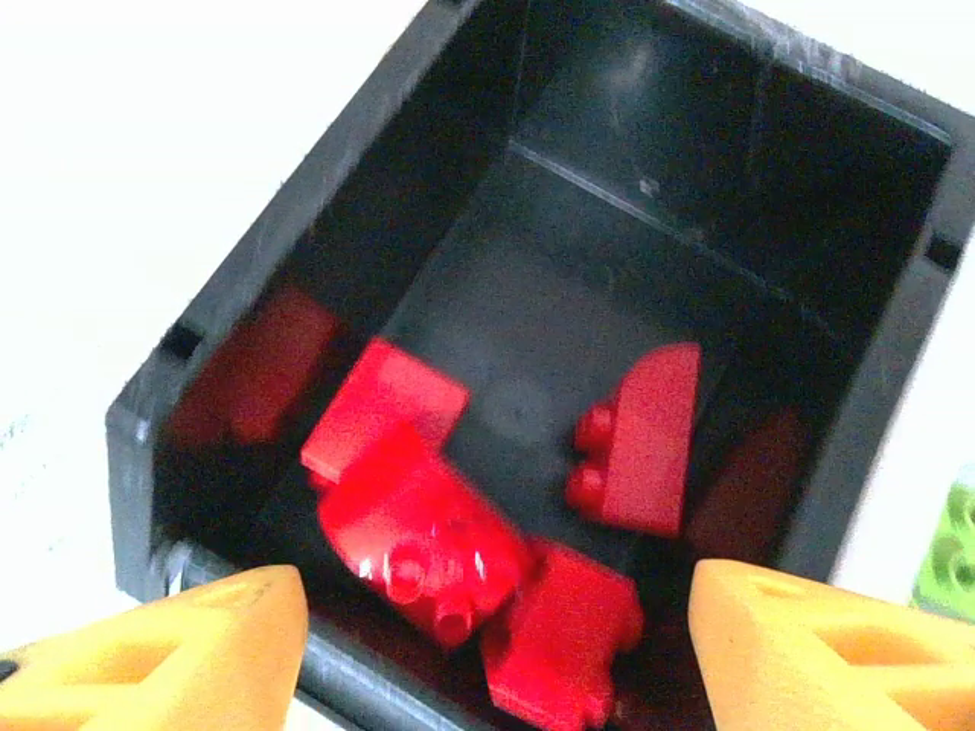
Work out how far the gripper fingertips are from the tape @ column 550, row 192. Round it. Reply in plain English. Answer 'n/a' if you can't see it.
n/a
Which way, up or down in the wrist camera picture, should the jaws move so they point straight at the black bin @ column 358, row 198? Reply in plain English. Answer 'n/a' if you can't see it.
In the wrist camera frame, the gripper points at the black bin @ column 358, row 198 by going up.
